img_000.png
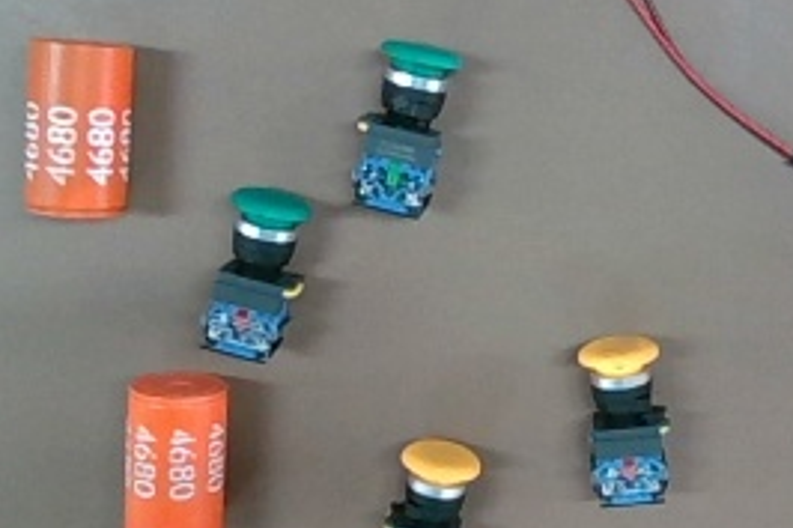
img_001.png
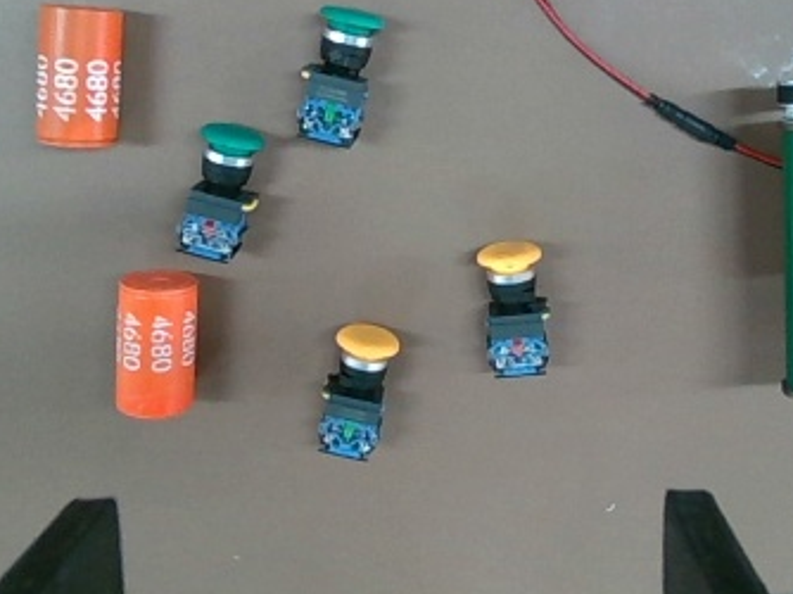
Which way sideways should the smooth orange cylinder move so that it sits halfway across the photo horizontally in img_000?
right

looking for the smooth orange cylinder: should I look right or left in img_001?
left

